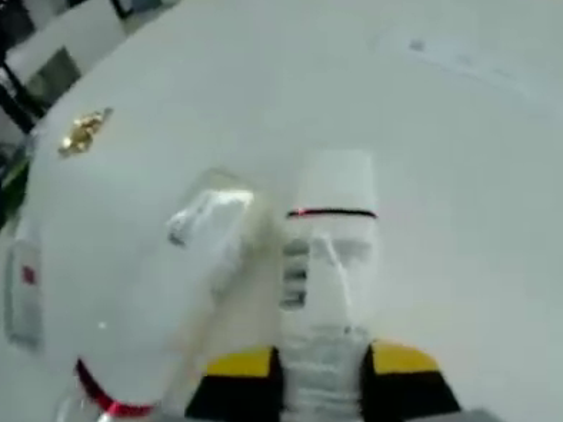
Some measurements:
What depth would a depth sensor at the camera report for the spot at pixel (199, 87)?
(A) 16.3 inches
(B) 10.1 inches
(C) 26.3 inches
B
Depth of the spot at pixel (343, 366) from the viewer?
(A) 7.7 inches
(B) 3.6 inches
B
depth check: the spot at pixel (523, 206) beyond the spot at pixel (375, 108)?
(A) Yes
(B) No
B
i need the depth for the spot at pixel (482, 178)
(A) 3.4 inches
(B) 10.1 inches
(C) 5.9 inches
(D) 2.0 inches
C
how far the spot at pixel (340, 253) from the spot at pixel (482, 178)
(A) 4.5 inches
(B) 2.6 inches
A
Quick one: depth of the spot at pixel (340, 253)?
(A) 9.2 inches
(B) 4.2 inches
B
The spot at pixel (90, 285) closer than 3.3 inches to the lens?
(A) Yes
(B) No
B
